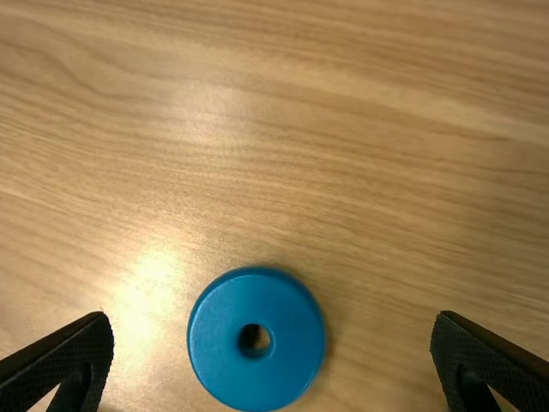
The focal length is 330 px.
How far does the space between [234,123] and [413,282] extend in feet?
0.417

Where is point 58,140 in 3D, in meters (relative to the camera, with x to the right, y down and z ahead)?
(-0.126, -0.040, 0.198)

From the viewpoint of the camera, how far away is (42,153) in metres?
0.198

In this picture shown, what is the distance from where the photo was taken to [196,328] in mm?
158

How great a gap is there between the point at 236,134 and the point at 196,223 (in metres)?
0.054

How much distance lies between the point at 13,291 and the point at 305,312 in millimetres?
169

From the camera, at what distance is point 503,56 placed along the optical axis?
175 millimetres

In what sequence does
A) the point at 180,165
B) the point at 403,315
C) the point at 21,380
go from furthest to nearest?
the point at 180,165
the point at 403,315
the point at 21,380

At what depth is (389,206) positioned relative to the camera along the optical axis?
17.3 centimetres

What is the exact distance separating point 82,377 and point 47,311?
0.431 ft

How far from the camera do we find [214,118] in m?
0.189

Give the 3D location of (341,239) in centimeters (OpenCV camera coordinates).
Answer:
(3.8, 1.7, 17.4)

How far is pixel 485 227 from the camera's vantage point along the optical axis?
0.167m

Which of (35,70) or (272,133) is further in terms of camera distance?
(35,70)

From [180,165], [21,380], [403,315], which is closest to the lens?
[21,380]

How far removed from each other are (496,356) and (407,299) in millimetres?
104

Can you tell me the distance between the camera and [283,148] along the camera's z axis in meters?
0.183

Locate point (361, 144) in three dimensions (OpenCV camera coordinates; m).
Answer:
(0.050, -0.034, 0.178)

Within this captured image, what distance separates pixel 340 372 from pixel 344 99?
0.144m

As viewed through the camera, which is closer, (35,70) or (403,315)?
(403,315)

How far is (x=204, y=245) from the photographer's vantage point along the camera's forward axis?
181mm

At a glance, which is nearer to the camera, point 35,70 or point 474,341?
point 474,341

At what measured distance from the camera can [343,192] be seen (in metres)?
0.177
